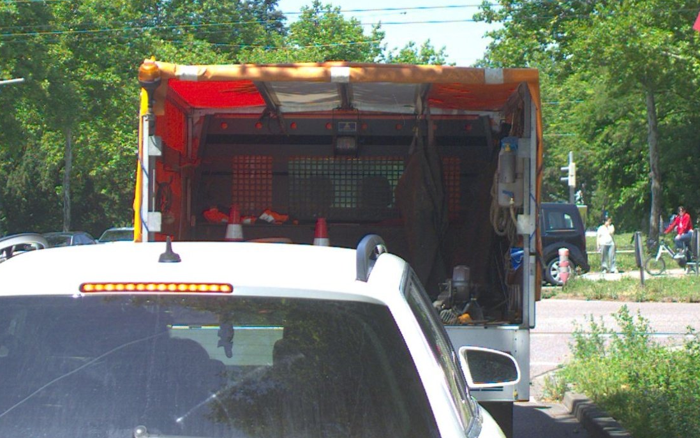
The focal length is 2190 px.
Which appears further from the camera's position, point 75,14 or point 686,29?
point 75,14

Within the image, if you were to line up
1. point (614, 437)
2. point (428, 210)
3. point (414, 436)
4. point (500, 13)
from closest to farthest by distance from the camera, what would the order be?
point (414, 436)
point (428, 210)
point (614, 437)
point (500, 13)

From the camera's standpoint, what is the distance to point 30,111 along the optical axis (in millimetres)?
79009

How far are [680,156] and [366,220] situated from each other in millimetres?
61852

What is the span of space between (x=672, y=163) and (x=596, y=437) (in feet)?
188

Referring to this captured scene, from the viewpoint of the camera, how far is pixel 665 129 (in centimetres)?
7911

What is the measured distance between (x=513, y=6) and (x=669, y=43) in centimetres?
1014

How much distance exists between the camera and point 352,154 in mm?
14941

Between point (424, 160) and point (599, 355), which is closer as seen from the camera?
point (424, 160)

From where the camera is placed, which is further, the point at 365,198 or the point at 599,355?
the point at 599,355

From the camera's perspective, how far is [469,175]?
15013mm

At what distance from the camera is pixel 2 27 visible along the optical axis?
7537cm

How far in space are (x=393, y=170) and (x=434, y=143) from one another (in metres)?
1.46

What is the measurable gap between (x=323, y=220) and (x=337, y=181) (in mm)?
288

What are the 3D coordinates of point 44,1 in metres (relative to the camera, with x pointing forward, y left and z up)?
(77.38, 10.83, 7.66)

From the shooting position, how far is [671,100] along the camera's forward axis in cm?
7207

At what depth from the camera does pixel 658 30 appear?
2412 inches

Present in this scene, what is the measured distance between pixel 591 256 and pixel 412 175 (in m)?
26.0

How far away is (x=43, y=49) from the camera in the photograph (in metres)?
77.1

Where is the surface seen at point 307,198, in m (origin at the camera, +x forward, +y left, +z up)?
(15.07, 0.29, 0.14)

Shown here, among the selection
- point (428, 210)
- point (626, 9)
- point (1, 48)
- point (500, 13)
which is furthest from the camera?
point (1, 48)

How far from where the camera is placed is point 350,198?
15062 millimetres

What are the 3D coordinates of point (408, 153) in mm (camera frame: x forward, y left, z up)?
(15041, -405, 445)
